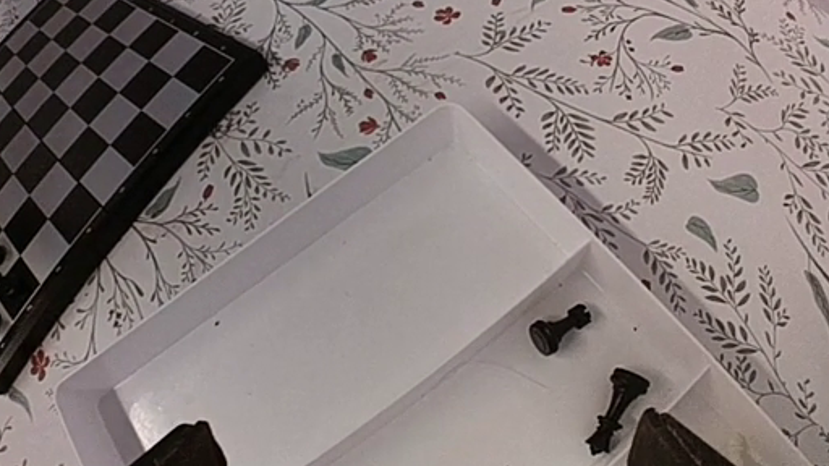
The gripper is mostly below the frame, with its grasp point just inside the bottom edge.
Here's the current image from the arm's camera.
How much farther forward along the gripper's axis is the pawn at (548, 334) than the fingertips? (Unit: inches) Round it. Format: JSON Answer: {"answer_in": 5}
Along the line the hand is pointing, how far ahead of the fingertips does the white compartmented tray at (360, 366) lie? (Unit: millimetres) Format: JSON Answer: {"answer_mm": 129}
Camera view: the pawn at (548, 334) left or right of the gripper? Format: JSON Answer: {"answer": "right"}
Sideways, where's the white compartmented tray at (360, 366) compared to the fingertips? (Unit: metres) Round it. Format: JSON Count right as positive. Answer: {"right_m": -0.03}
